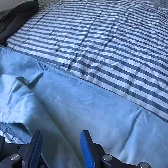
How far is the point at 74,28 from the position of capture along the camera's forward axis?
389mm

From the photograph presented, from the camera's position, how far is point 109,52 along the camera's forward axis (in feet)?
1.028

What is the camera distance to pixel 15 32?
459mm

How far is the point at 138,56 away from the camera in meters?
0.296

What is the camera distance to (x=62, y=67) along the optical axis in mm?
312

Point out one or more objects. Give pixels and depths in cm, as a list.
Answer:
- striped bedspread (101, 27): 37.1 cm

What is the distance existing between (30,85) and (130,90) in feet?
0.758

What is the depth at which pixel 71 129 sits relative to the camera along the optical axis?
223 millimetres

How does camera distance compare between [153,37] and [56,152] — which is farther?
[153,37]

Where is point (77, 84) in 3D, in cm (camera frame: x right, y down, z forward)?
(-1.3, 0.1, 26.8)

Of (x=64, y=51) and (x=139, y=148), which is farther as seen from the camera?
(x=64, y=51)

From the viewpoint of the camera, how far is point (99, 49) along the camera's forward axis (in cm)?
32.6

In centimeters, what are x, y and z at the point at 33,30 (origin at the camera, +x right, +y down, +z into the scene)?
(-18.2, -21.5, 43.3)

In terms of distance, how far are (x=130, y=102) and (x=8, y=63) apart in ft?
1.123

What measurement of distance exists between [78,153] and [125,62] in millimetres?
223

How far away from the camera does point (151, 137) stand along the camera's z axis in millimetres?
179

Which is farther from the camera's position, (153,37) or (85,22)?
(85,22)

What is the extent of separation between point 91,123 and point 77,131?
0.097 ft
